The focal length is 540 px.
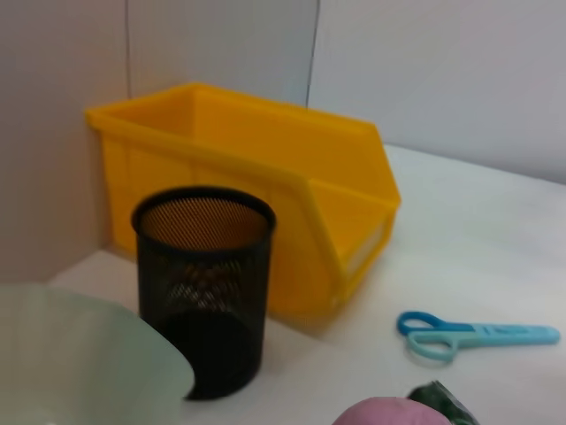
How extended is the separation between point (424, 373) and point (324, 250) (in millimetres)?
107

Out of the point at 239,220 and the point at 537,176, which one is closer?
the point at 239,220

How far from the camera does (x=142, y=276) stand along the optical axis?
1.007 feet

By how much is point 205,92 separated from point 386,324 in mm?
268

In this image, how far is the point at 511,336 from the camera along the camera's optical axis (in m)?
0.39

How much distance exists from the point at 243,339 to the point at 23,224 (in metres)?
0.18

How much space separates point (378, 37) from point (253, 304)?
0.54m

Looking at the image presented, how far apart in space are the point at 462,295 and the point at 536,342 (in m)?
0.07

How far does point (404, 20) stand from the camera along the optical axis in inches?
28.38

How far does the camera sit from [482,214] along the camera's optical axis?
0.60 m

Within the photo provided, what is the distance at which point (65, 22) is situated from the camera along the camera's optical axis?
367 millimetres

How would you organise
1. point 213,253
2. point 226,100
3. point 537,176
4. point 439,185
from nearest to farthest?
point 213,253 → point 226,100 → point 439,185 → point 537,176

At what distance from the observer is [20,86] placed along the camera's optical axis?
0.35 metres

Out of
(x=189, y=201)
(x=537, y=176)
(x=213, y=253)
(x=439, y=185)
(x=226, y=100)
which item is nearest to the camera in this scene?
(x=213, y=253)

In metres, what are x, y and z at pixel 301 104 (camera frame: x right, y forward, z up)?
(0.036, 0.799, 0.163)

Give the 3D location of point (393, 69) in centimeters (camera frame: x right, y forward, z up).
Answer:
(16.3, 75.2, 20.1)

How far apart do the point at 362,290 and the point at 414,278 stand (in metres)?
0.06

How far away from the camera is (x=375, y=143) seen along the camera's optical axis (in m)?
0.45

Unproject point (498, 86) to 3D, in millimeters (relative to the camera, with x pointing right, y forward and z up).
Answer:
(290, 712, 168)

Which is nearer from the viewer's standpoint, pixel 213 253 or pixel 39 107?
pixel 213 253

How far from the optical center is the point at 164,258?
28.5 centimetres

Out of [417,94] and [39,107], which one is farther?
[417,94]

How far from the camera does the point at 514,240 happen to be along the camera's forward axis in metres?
0.55
